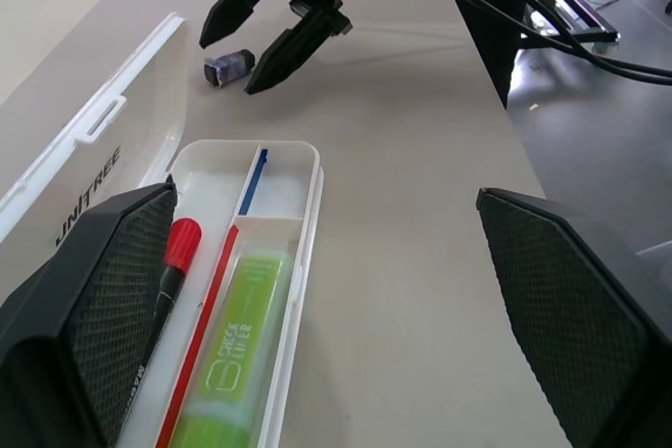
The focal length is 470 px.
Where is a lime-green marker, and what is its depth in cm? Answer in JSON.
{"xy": [218, 418], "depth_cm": 15.7}
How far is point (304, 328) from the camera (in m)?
0.197
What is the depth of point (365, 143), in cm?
28.7
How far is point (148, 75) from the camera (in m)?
0.195
